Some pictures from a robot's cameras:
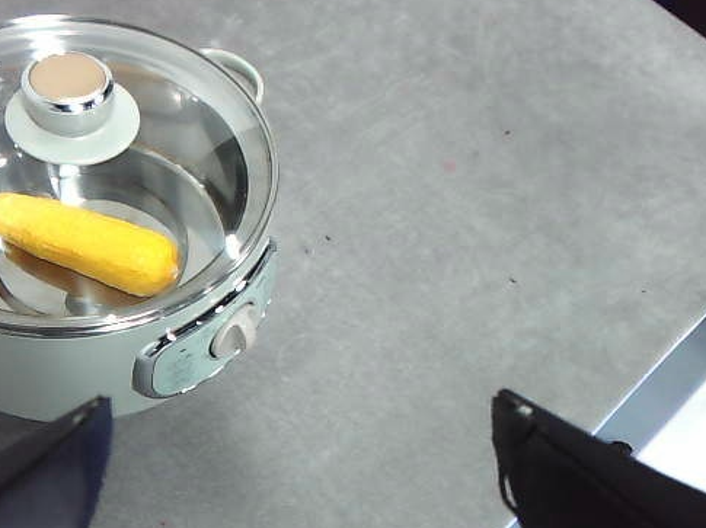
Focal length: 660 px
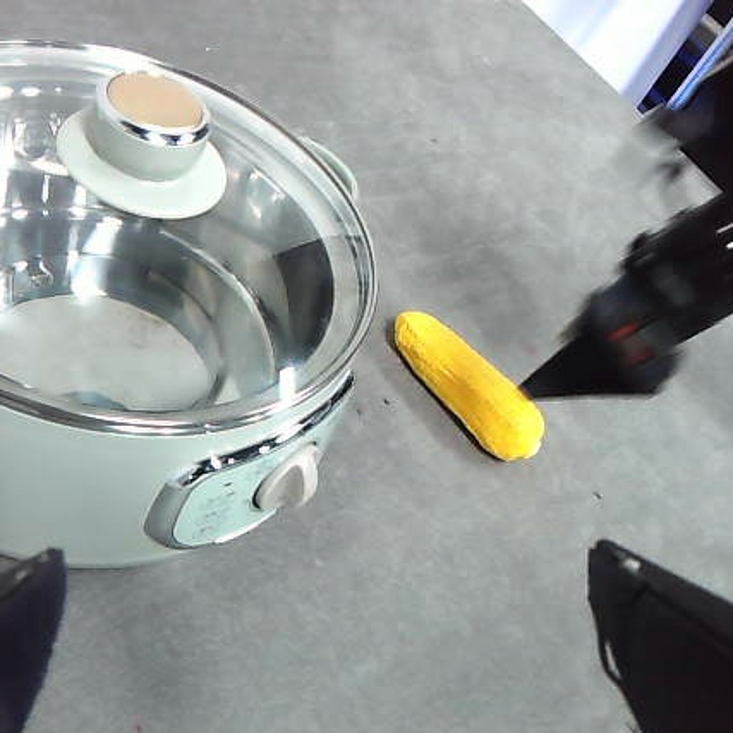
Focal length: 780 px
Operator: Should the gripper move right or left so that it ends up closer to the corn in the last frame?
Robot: right
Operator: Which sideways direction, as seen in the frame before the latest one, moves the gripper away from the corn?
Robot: right
